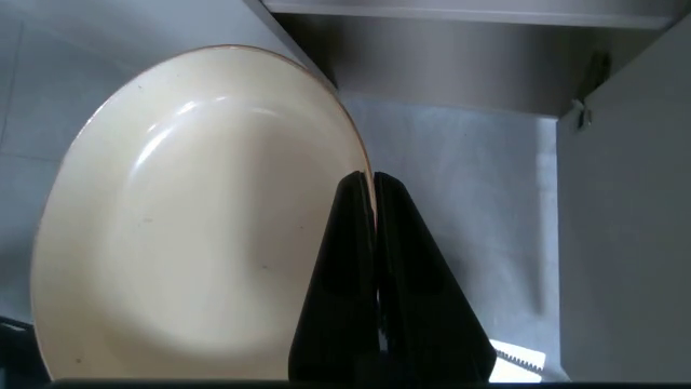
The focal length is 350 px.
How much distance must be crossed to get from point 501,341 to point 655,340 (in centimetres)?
39.1

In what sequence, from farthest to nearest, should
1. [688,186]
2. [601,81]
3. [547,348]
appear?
[547,348] → [601,81] → [688,186]

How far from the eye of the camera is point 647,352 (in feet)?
1.136

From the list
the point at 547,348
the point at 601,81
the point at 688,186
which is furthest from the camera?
the point at 547,348

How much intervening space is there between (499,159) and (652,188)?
1.313 ft

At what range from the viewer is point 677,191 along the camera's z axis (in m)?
0.295

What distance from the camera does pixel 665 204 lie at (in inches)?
12.22

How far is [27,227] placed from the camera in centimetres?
61.3

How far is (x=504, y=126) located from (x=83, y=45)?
785mm

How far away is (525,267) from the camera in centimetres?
69.2

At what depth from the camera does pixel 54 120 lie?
616mm

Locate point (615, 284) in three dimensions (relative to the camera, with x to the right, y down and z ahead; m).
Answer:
(0.312, 0.105, 0.402)

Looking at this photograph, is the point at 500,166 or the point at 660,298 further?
the point at 500,166

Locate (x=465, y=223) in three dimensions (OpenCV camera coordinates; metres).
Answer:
(0.253, 0.063, 0.732)

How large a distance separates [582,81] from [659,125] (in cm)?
21.3

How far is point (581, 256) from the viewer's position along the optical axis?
19.55 inches

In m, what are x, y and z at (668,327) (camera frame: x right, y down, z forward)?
(0.289, 0.120, 0.312)

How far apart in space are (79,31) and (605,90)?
714mm

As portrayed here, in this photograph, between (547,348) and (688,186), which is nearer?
(688,186)

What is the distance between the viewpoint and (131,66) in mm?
676

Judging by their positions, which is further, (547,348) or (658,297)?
(547,348)

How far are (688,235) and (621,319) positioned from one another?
159 mm

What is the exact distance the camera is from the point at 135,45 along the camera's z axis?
540 mm
